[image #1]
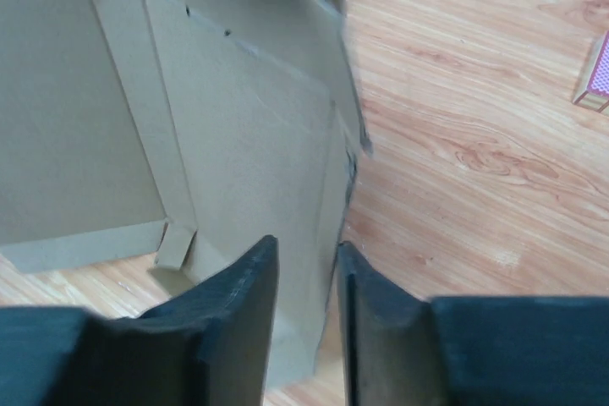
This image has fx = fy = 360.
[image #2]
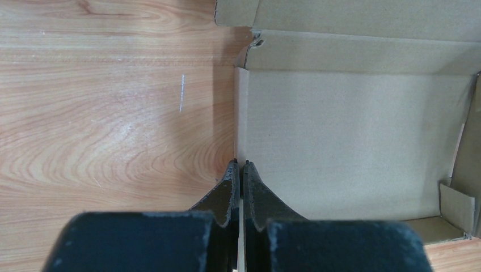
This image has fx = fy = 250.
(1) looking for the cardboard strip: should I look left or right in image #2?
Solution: right
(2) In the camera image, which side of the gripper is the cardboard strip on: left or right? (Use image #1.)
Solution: left
